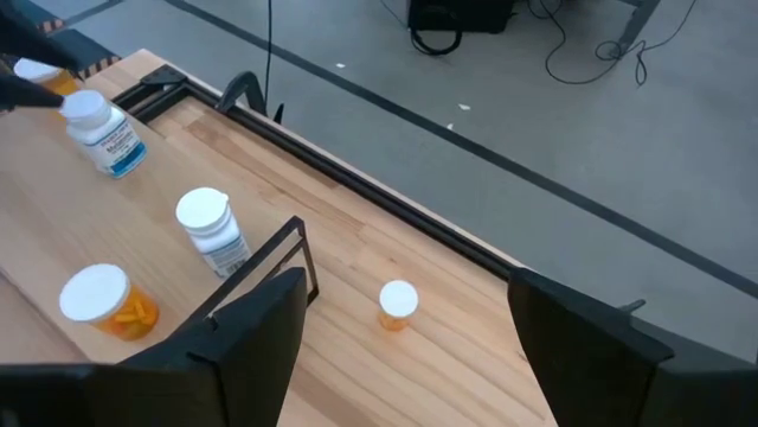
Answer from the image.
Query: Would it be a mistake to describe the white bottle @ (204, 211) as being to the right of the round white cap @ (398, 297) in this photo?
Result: yes
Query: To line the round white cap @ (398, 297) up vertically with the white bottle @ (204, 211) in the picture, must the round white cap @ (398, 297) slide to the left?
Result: yes
